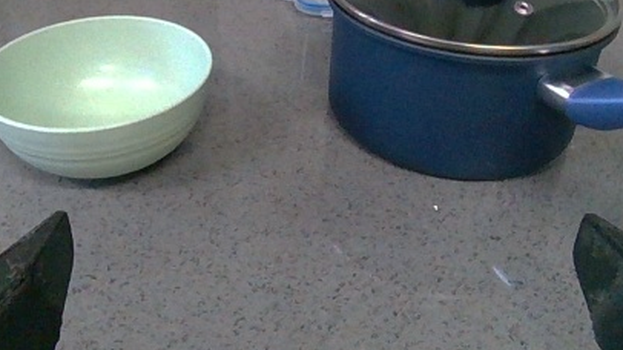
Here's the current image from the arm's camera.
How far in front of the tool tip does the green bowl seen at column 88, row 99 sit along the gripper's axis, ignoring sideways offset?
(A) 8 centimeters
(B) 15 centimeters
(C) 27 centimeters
(C)
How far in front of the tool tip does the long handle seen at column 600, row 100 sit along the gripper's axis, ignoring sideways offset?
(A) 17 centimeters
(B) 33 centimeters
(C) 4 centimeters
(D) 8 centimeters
(A)
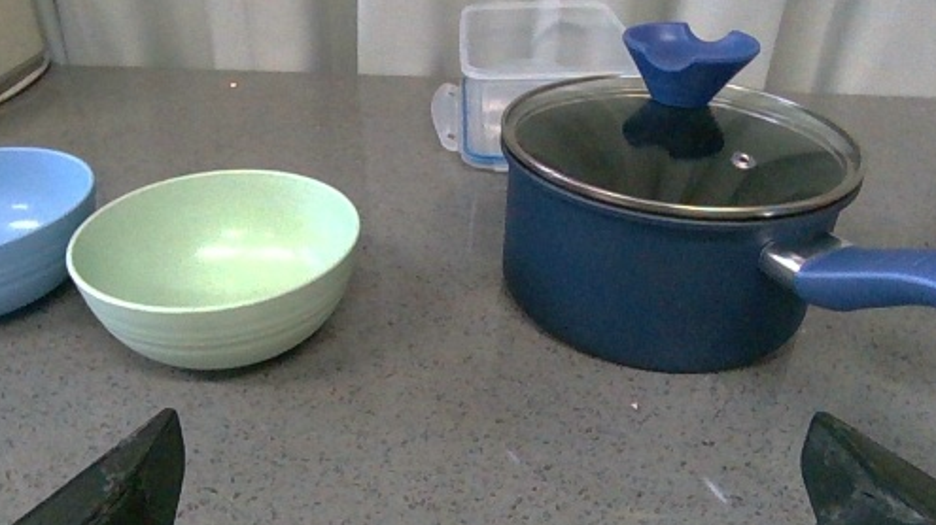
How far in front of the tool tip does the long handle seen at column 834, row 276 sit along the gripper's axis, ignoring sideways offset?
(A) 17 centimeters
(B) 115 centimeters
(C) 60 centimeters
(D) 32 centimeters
(A)
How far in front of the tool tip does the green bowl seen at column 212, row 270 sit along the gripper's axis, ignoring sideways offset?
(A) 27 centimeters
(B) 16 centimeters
(A)
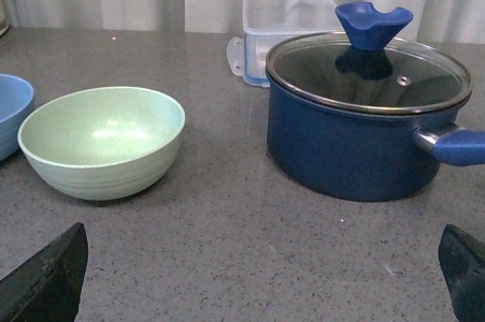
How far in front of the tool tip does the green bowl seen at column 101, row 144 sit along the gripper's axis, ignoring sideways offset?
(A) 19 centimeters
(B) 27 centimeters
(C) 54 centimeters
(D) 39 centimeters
(B)
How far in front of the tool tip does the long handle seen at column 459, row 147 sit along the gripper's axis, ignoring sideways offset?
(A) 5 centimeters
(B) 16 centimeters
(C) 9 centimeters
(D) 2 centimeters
(B)
